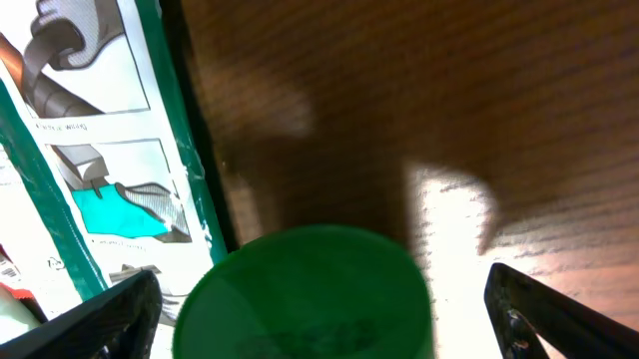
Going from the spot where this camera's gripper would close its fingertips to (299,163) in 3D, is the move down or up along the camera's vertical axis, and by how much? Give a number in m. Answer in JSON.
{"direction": "up", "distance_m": 0.040}

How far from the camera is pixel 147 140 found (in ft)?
0.329

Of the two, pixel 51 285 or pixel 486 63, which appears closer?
pixel 486 63

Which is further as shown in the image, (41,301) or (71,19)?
(41,301)

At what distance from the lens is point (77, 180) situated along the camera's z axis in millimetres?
116

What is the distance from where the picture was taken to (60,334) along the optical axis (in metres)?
0.061

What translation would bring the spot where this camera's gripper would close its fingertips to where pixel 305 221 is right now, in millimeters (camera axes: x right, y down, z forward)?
(-4, -19, 20)

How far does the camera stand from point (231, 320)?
0.085 metres

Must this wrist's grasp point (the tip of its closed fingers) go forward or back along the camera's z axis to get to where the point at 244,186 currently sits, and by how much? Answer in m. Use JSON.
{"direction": "forward", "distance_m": 0.021}

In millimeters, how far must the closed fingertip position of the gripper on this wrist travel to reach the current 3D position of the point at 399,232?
35

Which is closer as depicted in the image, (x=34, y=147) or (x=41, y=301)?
(x=34, y=147)

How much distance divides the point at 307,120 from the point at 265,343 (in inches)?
2.45

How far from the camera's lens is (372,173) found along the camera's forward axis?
0.100 meters

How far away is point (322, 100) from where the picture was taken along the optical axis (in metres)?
0.094

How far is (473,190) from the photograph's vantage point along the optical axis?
9.5 centimetres

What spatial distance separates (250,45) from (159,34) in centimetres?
2.5

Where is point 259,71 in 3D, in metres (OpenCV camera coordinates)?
(-0.017, -0.032, 0.095)

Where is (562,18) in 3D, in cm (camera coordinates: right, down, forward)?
(5.5, -3.6, 7.2)

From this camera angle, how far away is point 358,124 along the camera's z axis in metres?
0.095

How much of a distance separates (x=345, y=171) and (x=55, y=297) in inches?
6.43

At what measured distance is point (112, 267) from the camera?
0.135 meters

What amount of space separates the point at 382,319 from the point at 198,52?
9.1cm

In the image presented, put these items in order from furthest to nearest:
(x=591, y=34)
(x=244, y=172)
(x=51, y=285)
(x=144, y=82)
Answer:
1. (x=51, y=285)
2. (x=244, y=172)
3. (x=144, y=82)
4. (x=591, y=34)

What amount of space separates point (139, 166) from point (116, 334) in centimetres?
5.1

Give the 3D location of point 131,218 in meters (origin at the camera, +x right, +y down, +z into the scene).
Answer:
(-0.067, 0.015, 0.116)

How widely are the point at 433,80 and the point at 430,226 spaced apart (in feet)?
0.151

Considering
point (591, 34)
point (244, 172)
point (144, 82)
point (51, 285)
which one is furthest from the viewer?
point (51, 285)
